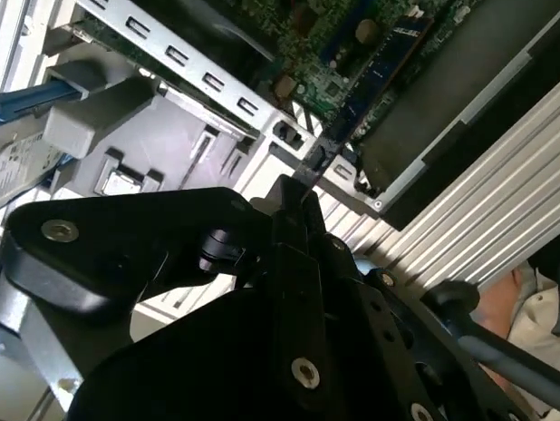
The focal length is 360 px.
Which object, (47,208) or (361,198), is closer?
(47,208)

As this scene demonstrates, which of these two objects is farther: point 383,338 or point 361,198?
point 361,198

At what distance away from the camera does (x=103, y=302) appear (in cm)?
6.7

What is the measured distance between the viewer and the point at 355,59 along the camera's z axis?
33.1 cm

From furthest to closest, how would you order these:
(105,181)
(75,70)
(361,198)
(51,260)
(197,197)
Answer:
(105,181)
(75,70)
(361,198)
(197,197)
(51,260)

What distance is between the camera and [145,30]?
18.0 centimetres

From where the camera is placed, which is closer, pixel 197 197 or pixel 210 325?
pixel 210 325

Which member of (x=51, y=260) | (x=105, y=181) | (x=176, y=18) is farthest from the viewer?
(x=105, y=181)

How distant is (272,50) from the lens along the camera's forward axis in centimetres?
20.4

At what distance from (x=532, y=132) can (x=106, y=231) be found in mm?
441

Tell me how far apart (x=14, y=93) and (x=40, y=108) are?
1.9 centimetres

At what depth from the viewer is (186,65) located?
18.8 centimetres

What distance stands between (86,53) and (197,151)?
0.446ft

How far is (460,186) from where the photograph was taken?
0.410m

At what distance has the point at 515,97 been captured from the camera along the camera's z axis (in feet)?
0.646

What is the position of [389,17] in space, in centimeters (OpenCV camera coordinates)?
(9.7, -17.1, 31.6)

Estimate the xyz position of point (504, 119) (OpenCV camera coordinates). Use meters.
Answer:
(0.128, -0.052, 0.202)

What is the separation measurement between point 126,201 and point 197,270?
28 millimetres

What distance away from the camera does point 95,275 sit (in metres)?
0.068

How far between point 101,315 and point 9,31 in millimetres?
391

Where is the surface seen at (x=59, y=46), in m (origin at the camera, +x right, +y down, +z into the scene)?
(-0.152, -0.113, 0.246)

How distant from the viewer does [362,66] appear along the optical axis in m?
0.335

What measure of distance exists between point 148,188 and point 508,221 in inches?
16.90
